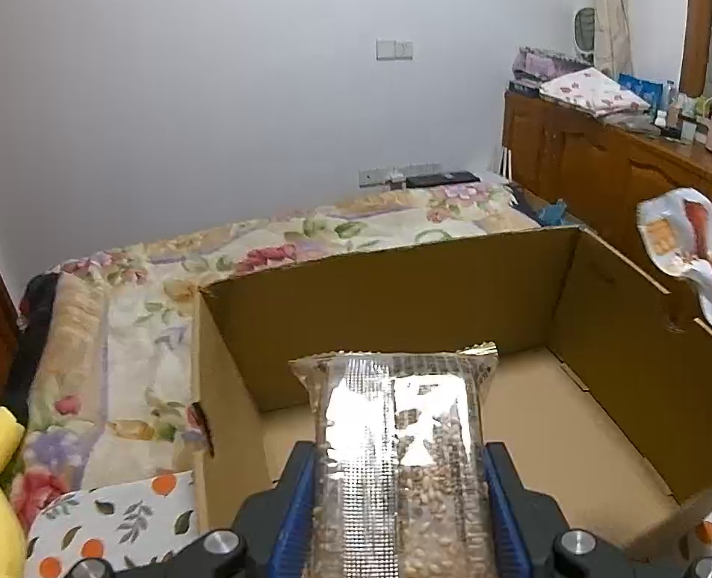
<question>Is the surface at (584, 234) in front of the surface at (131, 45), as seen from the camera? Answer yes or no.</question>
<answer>Yes.</answer>
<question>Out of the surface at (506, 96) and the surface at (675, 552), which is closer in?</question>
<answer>The surface at (675, 552).</answer>
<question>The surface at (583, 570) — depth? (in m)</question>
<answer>0.061 metres.</answer>
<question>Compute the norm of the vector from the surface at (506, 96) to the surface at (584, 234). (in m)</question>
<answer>2.006 metres.</answer>
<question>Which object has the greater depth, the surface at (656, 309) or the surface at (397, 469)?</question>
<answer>The surface at (656, 309).</answer>
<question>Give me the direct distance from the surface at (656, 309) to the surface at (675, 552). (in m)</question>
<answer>0.176 metres.</answer>
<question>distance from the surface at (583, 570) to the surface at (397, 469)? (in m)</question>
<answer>0.051 metres.</answer>
